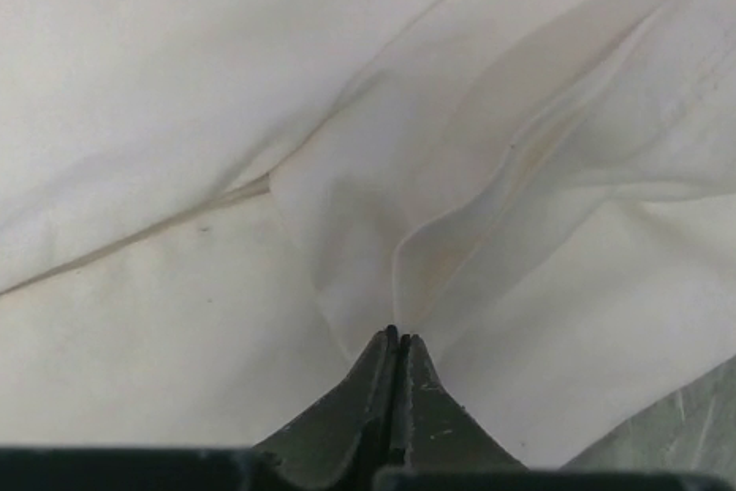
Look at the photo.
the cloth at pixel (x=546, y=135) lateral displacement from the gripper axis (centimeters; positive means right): +3.8
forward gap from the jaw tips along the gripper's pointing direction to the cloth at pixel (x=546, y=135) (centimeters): 5.5
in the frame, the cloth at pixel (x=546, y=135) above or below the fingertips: above
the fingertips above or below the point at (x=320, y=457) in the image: above
